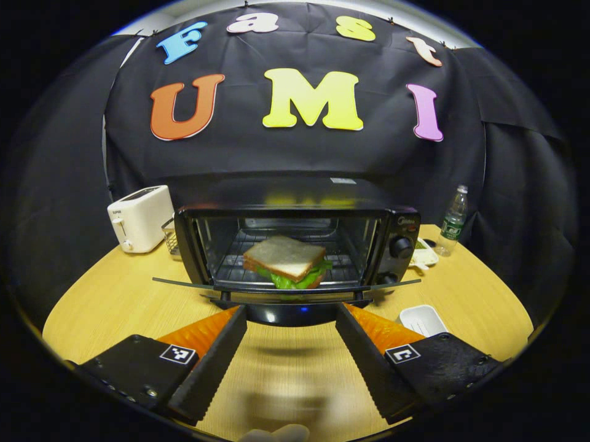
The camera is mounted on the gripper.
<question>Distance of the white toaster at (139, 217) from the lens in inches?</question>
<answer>Roughly 14.7 in</answer>
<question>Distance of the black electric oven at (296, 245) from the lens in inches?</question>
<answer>Roughly 12.4 in</answer>
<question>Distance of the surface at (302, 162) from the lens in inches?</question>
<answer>Roughly 23.3 in</answer>
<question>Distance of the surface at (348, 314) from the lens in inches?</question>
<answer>Roughly 4.8 in</answer>
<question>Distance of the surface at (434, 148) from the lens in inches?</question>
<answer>Roughly 22.7 in</answer>
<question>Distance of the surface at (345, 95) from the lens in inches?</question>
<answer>Roughly 20.5 in</answer>
